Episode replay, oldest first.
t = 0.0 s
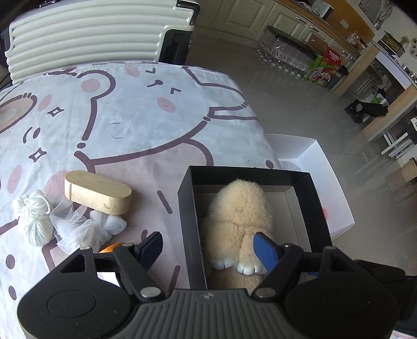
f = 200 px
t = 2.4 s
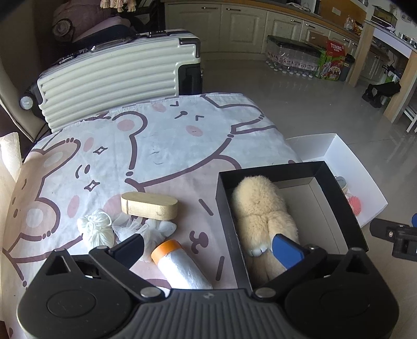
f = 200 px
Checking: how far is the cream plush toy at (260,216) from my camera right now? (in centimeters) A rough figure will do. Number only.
23

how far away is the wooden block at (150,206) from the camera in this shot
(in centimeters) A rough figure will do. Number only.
27

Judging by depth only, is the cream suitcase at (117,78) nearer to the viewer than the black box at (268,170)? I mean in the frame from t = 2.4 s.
No

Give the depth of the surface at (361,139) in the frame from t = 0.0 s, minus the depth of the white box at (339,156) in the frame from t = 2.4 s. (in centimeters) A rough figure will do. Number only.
56

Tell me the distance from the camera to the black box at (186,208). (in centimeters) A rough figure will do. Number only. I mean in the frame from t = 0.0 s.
23

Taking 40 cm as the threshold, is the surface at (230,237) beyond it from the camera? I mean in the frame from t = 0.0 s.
No

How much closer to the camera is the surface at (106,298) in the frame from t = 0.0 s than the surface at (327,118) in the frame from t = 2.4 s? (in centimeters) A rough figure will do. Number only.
78

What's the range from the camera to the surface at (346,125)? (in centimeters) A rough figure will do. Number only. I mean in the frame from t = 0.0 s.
110

